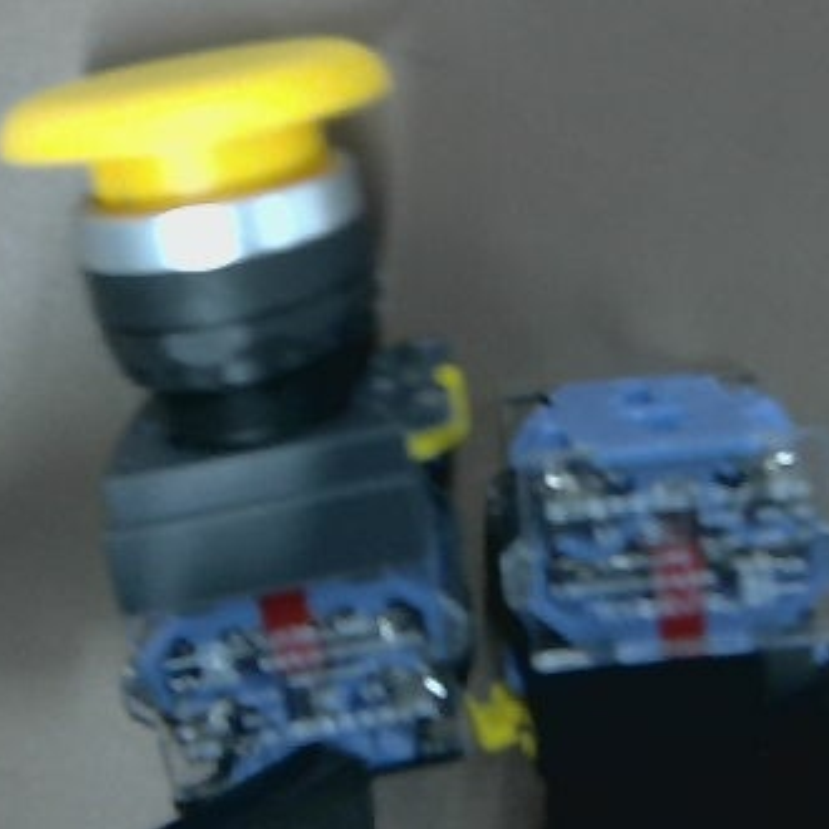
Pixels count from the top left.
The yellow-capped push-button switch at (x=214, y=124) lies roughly 9 centimetres from the fingertips.
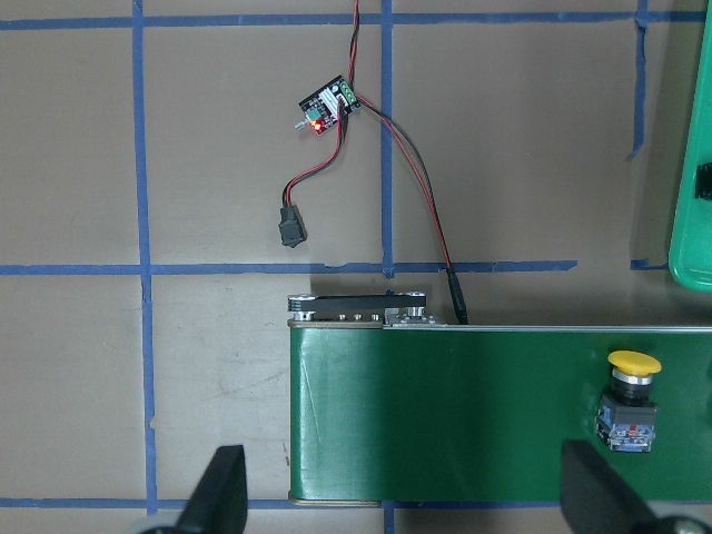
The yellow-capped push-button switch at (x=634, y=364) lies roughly 34 centimetres from the fingertips.
